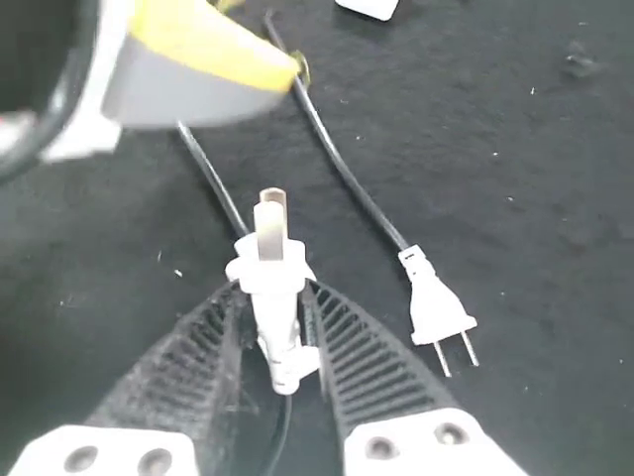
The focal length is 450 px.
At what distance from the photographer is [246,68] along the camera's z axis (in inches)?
3.93

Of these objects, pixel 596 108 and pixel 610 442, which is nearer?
pixel 610 442

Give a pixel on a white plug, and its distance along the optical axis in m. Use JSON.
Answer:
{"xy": [269, 264], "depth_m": 0.120}

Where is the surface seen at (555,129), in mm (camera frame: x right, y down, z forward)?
(121, -50, 224)

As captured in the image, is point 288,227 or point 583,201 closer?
point 288,227

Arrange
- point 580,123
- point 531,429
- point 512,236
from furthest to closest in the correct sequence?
1. point 580,123
2. point 512,236
3. point 531,429

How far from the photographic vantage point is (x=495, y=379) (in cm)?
18.4

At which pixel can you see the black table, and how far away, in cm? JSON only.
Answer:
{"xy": [554, 178], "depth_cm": 21.5}

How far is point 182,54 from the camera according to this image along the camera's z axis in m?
0.083

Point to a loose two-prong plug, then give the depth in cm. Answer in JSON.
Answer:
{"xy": [436, 308], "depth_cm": 18.1}

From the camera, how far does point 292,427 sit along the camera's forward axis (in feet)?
0.557

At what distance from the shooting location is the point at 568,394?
0.186 metres

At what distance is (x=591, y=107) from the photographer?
0.757 feet

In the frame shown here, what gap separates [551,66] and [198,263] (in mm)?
204

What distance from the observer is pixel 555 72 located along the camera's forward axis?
234mm

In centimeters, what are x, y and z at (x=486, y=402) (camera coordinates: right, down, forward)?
(7.0, 6.8, 18.1)

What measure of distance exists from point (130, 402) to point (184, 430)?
0.013 m

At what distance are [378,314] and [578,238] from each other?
0.102m

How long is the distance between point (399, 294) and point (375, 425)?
116mm

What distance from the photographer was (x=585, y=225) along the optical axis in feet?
0.690
